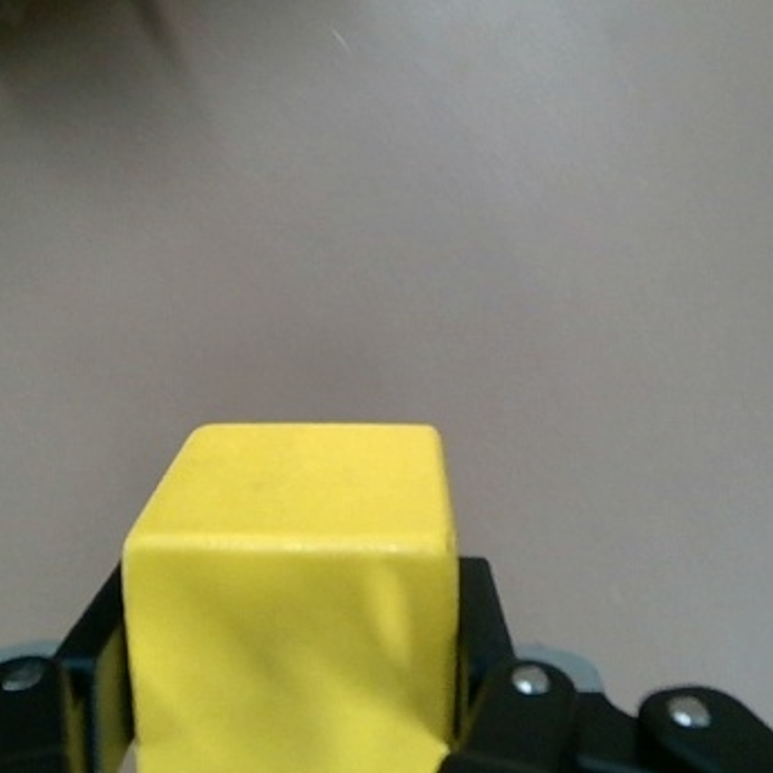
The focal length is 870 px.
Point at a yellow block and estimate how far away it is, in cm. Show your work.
Pixel: (287, 556)
Edges: (126, 625), (455, 625)
Size in pixels = 455 - 126 = 329 px
Actual size ≈ 5.0 cm
Distance from the camera = focal length * actual size / size in pixels = 870 * 5.0 / 329 = 13.2 cm
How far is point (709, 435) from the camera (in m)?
0.39
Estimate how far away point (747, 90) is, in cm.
38.5
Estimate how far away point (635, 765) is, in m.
0.10
